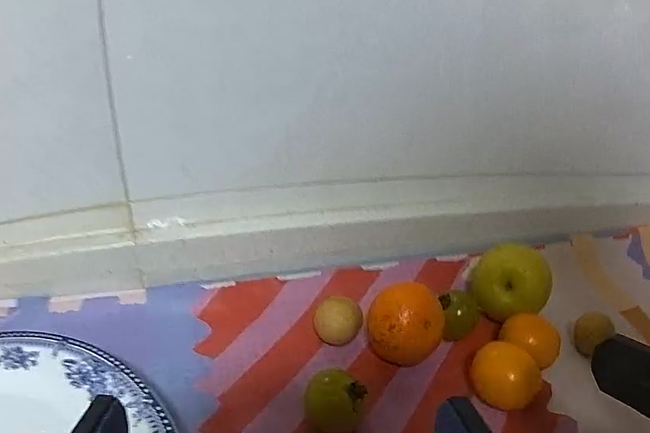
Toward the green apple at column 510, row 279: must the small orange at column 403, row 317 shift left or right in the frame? right
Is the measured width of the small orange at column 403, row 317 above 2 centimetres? yes
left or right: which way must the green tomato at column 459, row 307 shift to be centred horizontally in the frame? left
